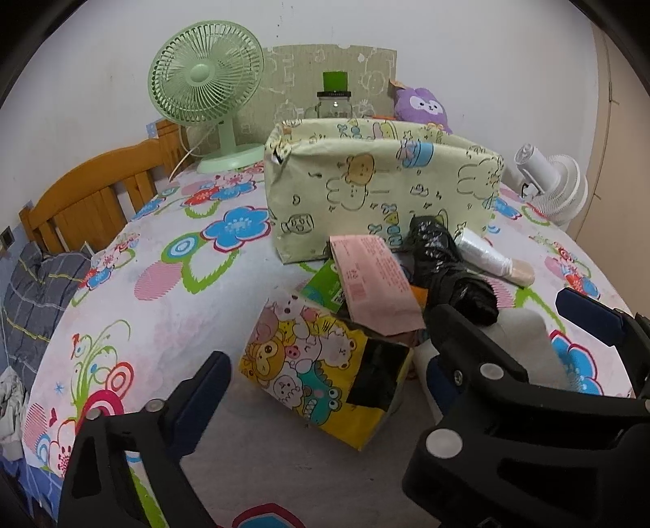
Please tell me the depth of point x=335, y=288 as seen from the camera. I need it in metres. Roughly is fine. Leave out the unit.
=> 0.15
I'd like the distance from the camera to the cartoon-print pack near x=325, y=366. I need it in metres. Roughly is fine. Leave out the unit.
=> 0.10
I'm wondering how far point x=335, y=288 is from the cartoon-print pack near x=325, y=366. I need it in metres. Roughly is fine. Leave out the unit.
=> 0.06
